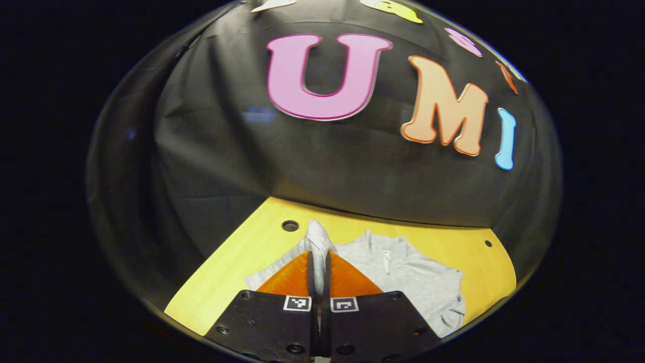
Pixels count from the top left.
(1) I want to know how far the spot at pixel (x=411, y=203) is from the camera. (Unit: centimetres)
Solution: Around 45.7 centimetres
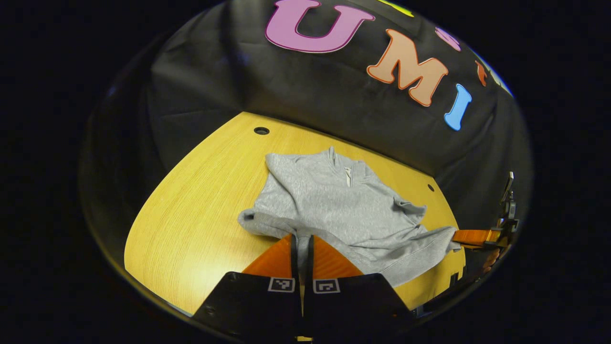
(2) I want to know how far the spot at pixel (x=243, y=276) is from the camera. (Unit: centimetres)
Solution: Around 6.2 centimetres
